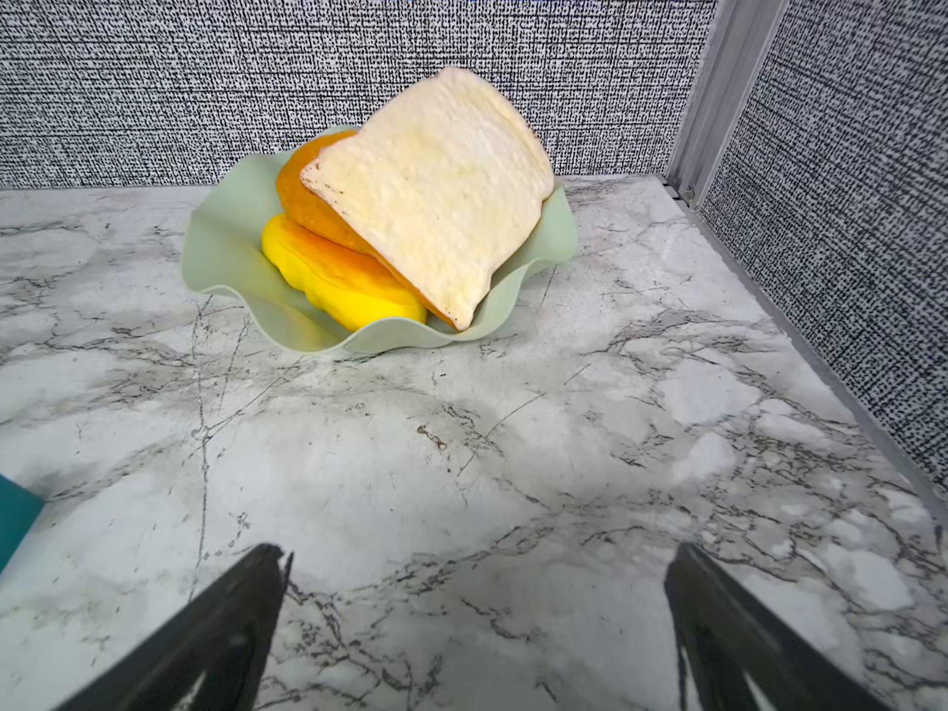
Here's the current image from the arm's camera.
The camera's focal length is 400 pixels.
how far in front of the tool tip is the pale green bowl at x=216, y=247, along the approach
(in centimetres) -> approximately 15.5 cm
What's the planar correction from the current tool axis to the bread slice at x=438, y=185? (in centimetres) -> 2.2 cm left and 6.5 cm up
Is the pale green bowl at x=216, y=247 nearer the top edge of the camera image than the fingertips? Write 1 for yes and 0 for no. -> 1
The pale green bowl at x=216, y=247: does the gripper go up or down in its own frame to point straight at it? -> up
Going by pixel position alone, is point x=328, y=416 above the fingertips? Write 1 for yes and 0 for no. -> 1
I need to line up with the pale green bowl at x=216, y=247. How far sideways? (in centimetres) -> 14.5 cm left
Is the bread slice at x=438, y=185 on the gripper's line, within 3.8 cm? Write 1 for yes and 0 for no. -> 0
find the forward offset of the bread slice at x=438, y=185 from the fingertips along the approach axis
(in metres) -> approximately 0.157 m
